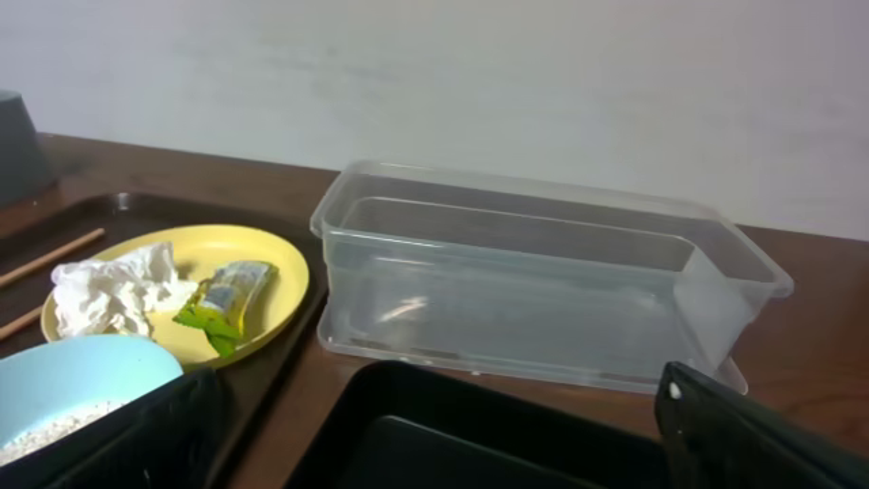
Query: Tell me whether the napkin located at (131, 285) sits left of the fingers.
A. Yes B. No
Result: A
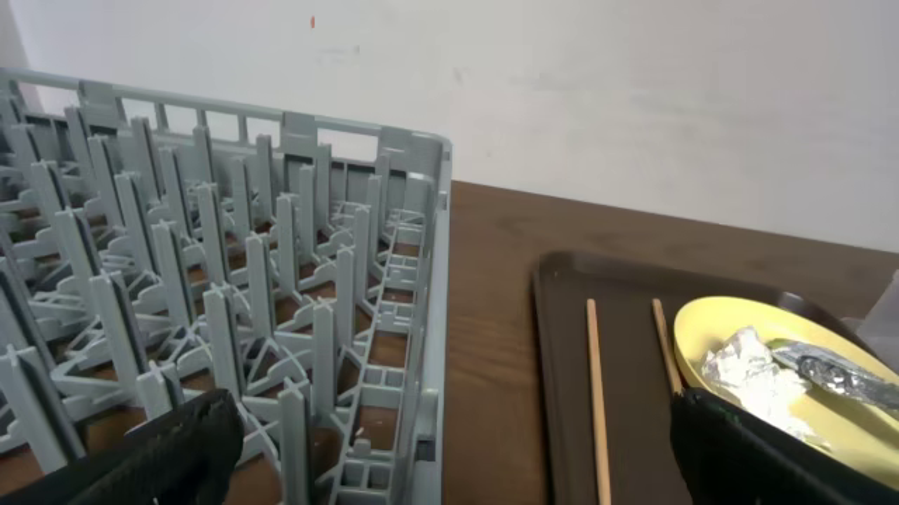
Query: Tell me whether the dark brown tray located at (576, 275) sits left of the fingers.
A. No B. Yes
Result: A
